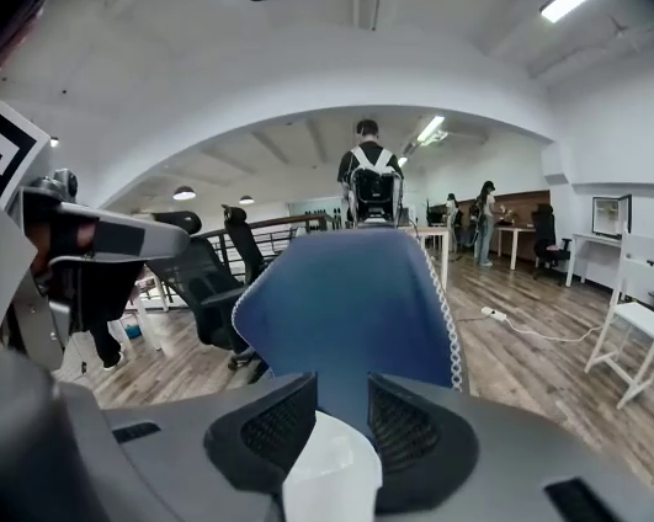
Input: depth from camera for pixel (303,367)
Give it in cm. Format: JSON
Output: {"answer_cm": 32.2}
Input: depth from camera for pixel (473,312)
Give it in cm. Format: JSON
Output: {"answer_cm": 127.8}
Input: depth from camera for pixel (484,265)
Give it in cm. Format: JSON
Output: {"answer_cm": 255.5}
Input: depth from camera for pixel (249,330)
Give it in cm. Format: JSON
Output: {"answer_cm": 37.9}
